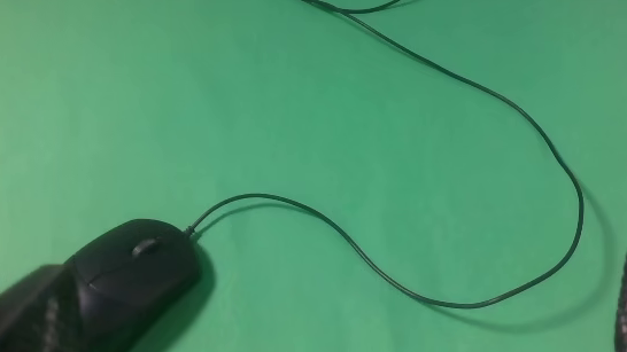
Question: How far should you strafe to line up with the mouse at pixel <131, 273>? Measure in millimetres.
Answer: 108 mm left.

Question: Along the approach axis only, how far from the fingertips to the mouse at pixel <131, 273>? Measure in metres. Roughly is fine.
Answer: About 0.22 m.

